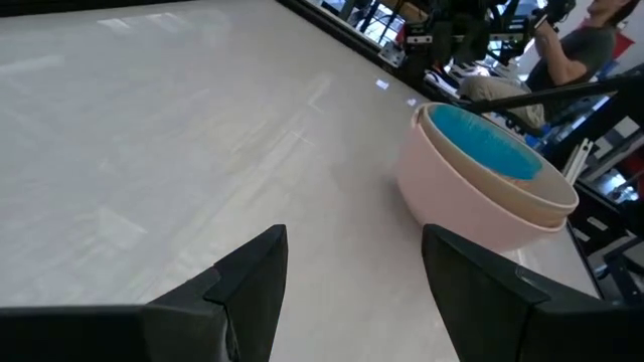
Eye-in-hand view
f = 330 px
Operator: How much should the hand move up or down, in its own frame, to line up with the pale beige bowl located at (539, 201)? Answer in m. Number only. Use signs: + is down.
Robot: 0.044
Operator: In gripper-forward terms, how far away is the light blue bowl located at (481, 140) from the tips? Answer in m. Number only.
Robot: 0.278
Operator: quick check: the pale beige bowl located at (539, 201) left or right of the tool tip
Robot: right
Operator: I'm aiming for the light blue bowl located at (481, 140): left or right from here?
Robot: right
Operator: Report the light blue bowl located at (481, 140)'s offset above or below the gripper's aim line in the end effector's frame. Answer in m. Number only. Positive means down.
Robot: 0.026
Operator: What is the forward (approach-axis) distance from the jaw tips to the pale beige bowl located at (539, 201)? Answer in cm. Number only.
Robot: 13.7
